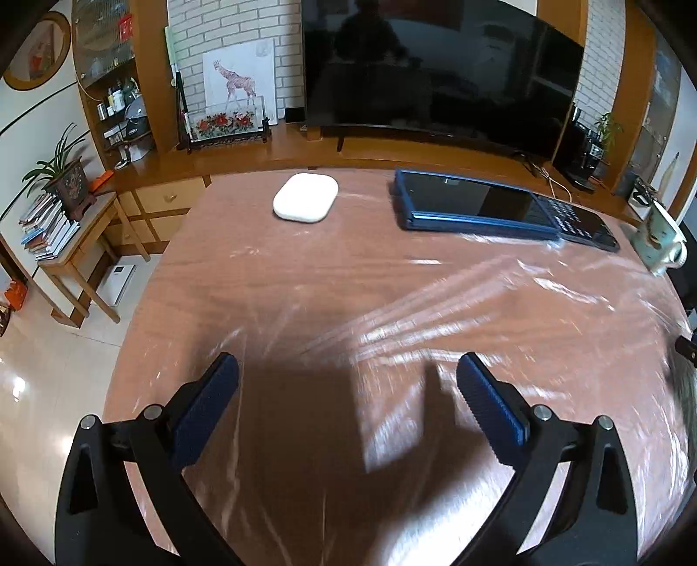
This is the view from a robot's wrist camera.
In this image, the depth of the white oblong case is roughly 19.7cm.
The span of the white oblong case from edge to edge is 4.6cm.
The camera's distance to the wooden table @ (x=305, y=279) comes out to 16.7cm.
